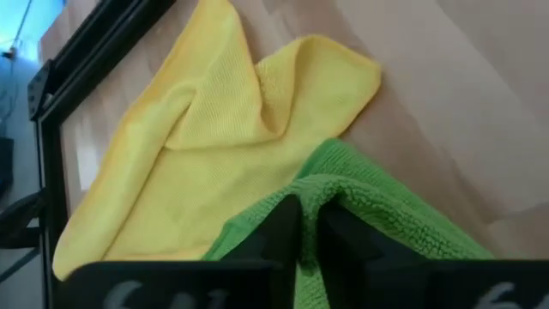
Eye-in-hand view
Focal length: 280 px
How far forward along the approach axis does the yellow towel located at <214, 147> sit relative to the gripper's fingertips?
10.3cm

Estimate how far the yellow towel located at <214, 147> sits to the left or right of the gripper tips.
5.7cm left

